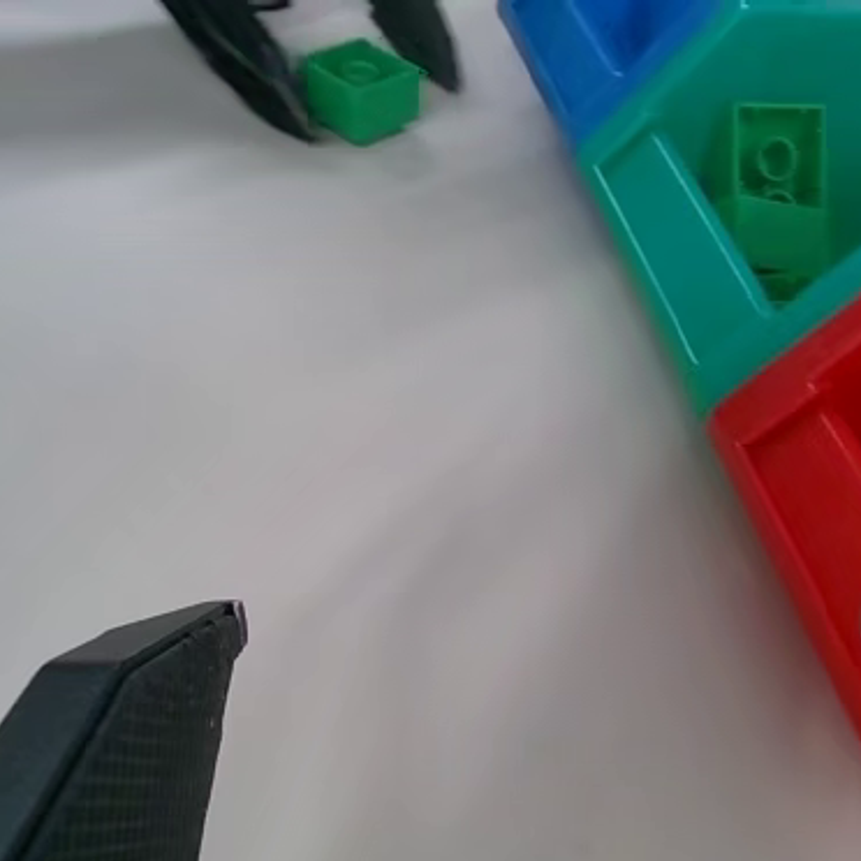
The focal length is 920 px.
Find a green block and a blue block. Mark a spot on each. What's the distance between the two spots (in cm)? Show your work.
Green block: pixel (362, 93), depth ≈ 31.5 cm
Blue block: pixel (589, 52), depth ≈ 30.2 cm
Difference across the image ≈ 7.8 cm
Depth difference = 31.5 − 30.2 = 1.3 cm
Total distance = √(difference across the image² + depth difference²) = √(7.8² + 1.3²) = 7.9 cm
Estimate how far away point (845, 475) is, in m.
0.193
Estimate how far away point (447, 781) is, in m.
0.187
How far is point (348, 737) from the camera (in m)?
0.191
